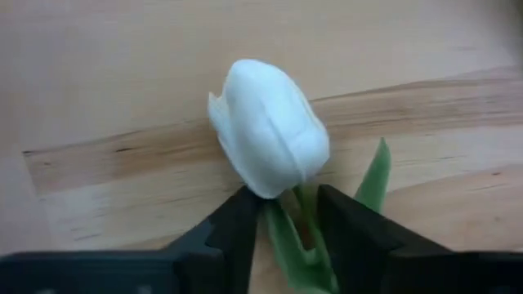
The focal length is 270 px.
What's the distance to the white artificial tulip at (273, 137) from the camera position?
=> 8.4 centimeters
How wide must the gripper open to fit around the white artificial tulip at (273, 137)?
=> 3.4 centimeters
